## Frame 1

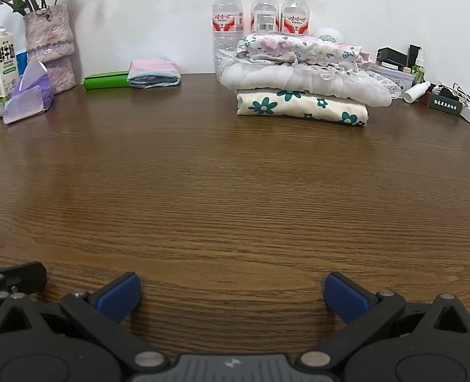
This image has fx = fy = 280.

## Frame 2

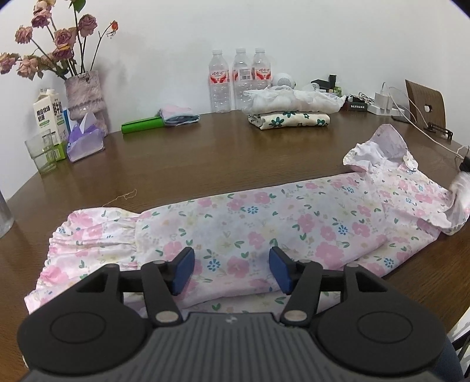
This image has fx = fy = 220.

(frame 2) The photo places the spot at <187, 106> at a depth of 71.7 centimeters.
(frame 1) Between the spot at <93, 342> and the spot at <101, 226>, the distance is 14.8 centimeters.
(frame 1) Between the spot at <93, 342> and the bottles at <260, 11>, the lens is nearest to the spot at <93, 342>.
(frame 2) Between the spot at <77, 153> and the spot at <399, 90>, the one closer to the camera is the spot at <77, 153>.
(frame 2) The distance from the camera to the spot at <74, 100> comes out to 50.8 centimeters.
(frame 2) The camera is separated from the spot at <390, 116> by 67.1 centimeters.
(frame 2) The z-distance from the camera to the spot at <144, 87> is 65.4 centimeters.
